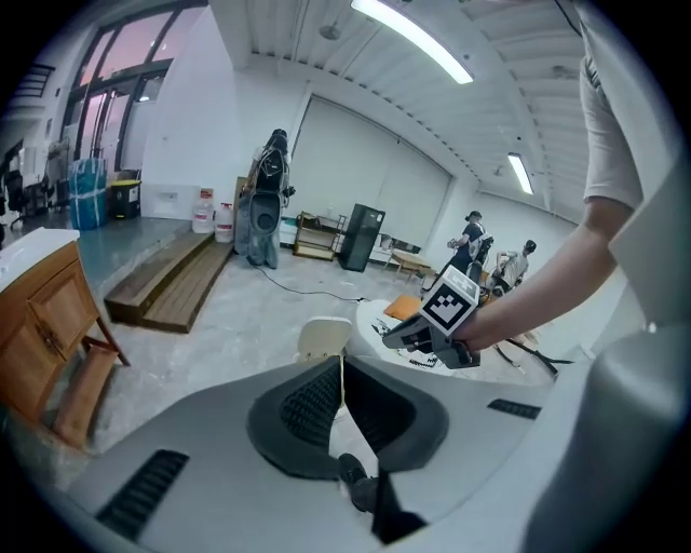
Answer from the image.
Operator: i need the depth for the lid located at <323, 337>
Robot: 1.9 ft
